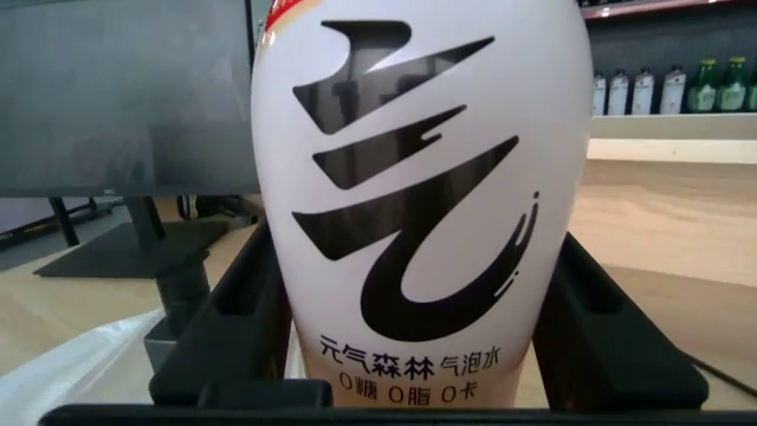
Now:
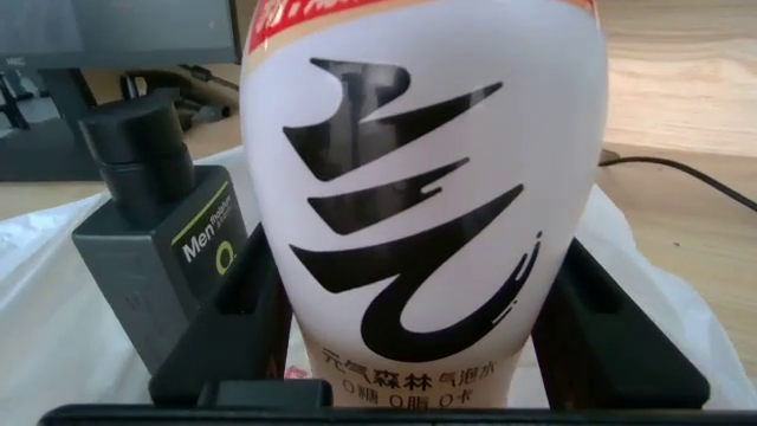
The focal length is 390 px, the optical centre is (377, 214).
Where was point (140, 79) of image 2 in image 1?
[193, 199]
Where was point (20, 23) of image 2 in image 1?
[116, 164]
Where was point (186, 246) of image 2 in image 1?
hidden
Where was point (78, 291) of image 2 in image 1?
hidden
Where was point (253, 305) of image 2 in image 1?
on the gripper
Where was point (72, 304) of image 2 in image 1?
hidden
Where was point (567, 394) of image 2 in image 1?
on the gripper
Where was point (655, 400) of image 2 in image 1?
on the gripper
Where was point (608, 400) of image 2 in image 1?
on the gripper
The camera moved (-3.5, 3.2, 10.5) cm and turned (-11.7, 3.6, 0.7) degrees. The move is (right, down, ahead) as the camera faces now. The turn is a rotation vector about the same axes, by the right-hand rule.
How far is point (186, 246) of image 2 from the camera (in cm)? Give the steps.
Match in image 1: hidden, so can't triangulate
Depth by eye: about 14.4 cm
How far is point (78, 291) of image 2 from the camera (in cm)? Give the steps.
Match in image 1: hidden, so can't triangulate
Depth by eye: about 18.8 cm
